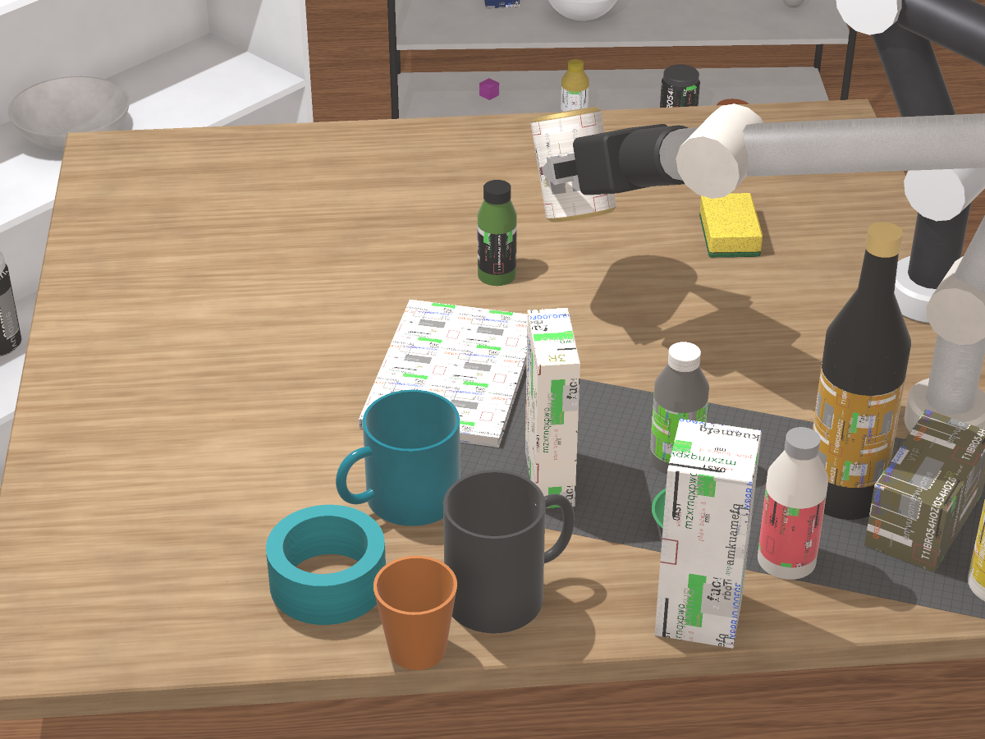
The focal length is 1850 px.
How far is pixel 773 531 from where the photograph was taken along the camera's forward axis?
1661 millimetres

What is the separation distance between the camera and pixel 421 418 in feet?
5.822

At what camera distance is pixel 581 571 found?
1.696 metres

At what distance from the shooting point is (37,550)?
1717 mm

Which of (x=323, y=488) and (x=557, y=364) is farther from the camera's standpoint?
(x=323, y=488)

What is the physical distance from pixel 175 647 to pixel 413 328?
0.492 m

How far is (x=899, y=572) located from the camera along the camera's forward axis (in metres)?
1.694

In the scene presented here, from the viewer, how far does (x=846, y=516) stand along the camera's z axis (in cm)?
174.9

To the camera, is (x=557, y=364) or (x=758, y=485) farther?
(x=758, y=485)

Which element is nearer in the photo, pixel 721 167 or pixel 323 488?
pixel 721 167

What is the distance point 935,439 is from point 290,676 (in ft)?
2.079

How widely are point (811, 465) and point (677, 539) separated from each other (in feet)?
0.498

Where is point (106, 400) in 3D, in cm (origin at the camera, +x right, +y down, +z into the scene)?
(-39.5, 3.2, 189.3)

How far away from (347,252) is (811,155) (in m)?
0.644

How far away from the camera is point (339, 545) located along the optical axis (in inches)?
67.13

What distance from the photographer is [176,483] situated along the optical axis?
1792 mm

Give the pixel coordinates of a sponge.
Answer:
(730,226)

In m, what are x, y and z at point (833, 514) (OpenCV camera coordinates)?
(0.323, 0.137, 1.751)
